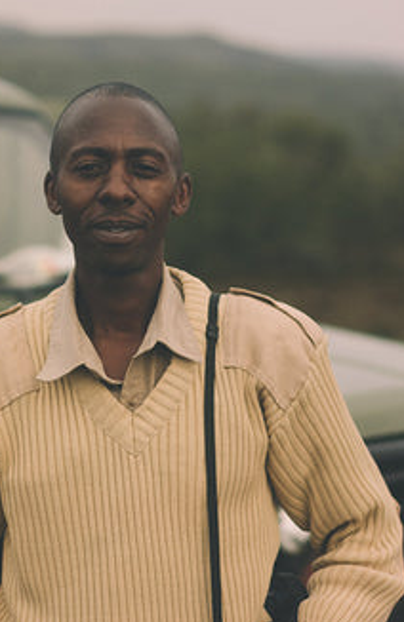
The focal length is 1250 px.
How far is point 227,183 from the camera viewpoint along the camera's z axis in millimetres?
29227

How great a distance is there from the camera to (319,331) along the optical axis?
188 centimetres

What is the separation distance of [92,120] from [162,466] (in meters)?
0.49

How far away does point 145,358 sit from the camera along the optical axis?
1.80m

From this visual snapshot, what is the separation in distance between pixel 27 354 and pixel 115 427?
181 mm

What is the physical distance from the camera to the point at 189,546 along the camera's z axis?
68.1 inches

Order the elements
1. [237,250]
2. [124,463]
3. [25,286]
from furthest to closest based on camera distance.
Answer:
[237,250]
[25,286]
[124,463]

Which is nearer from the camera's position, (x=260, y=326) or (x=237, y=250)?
(x=260, y=326)

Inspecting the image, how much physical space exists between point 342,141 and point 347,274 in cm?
1493

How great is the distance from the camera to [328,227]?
29.8 meters

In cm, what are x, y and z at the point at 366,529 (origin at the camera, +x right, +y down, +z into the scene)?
(24, 32, 184)

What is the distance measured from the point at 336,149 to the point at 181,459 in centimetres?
3862

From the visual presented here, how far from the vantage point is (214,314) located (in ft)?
6.04

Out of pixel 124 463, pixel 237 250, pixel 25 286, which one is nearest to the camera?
pixel 124 463

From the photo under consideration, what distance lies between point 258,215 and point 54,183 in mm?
27348

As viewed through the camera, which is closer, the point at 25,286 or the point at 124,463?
the point at 124,463

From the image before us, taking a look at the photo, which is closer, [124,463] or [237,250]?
[124,463]

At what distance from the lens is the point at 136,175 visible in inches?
69.5

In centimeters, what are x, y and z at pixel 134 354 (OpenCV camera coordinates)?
(-10, 6, 179)

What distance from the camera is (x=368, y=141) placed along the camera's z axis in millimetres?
59093

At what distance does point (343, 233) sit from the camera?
30.4m

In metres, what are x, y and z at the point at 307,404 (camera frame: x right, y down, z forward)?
(0.15, 0.13, 1.81)

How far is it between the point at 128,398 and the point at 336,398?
31 cm
